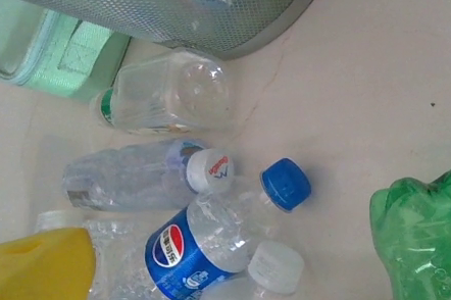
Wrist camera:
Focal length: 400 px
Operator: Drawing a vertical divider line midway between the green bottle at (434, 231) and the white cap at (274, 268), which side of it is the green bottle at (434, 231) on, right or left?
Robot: Right.
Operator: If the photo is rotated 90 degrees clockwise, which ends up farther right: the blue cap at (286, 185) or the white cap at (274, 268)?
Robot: The blue cap.
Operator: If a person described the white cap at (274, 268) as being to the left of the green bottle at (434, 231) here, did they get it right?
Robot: Yes.
